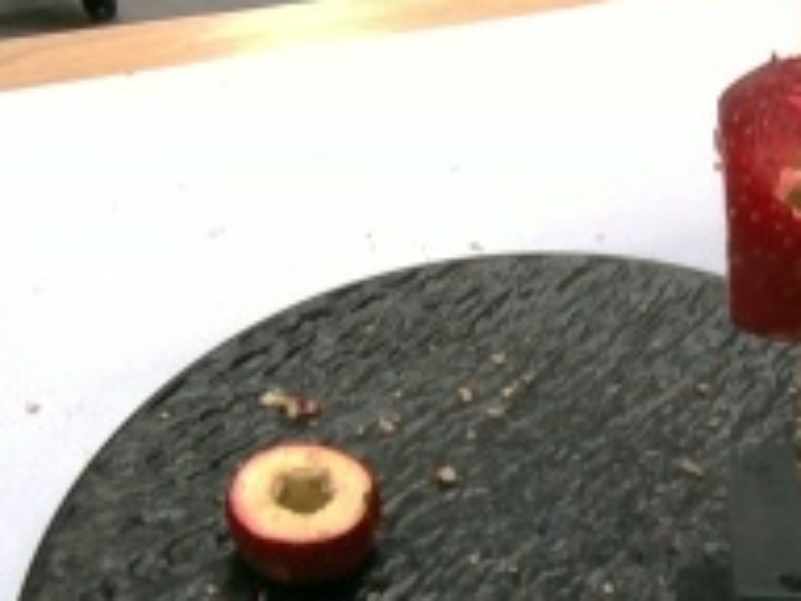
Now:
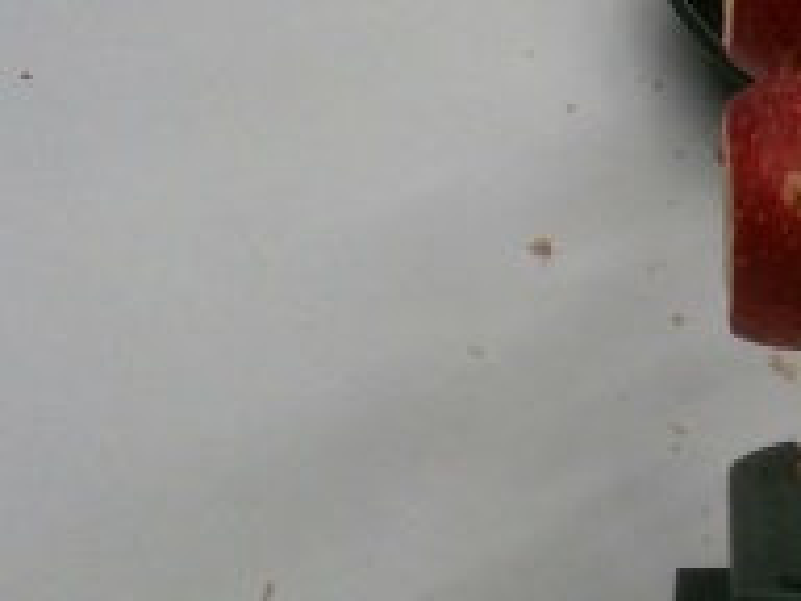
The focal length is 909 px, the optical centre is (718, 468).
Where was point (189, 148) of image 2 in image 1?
out of view
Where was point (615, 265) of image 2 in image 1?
out of view
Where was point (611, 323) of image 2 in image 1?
out of view
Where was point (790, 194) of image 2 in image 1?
moved
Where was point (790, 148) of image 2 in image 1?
moved
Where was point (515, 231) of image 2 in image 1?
out of view
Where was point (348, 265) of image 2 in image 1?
out of view
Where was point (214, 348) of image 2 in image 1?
out of view
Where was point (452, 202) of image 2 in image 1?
out of view
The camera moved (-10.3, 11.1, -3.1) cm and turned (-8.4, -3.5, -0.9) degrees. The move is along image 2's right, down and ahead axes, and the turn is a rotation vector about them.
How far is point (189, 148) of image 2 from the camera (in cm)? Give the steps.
Match in image 1: out of view, so can't triangulate
Depth by eye ≈ 18.7 cm
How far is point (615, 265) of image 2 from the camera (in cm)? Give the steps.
Match in image 1: out of view, so can't triangulate
Depth by eye ≈ 18.0 cm
